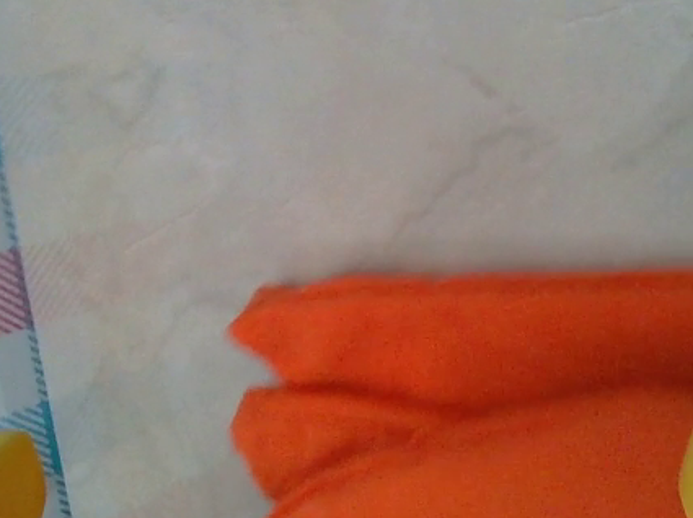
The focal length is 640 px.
Input: If the jaws kept going straight ahead, would they pass within 3 centimeters of the orange cloth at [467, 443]? Yes or no?
Output: no
Input: Tell me the along-axis distance from the gripper's tips to the orange cloth. Use centimeters. Round it.
Output: 6 centimeters
